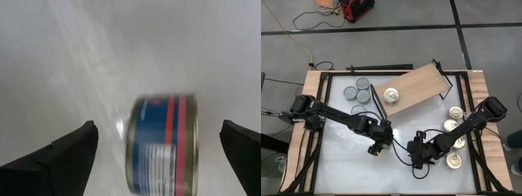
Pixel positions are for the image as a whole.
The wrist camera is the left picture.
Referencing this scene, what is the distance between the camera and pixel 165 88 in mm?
179

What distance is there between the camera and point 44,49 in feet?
0.669

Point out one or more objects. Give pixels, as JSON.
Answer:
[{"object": "small round metal tin", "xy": [161, 144]}]

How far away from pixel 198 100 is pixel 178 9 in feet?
0.315

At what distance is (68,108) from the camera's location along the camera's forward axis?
19.6cm

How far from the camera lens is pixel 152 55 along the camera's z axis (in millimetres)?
182

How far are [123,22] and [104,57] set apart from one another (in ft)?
0.141

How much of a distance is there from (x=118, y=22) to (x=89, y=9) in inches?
1.46

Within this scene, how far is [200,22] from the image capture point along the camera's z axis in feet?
0.574

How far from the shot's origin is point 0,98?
0.693ft

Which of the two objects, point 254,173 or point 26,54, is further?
point 26,54

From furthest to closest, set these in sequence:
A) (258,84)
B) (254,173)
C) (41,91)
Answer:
(41,91) > (258,84) > (254,173)

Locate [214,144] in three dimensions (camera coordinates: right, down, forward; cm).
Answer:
(8.3, 4.6, 16.8)

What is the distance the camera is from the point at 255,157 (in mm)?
73

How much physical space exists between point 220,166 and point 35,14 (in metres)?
0.257

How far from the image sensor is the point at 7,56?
212 mm

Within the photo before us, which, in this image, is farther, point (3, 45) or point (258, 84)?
point (3, 45)

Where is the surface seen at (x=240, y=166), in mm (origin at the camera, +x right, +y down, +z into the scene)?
(55, 34, 83)
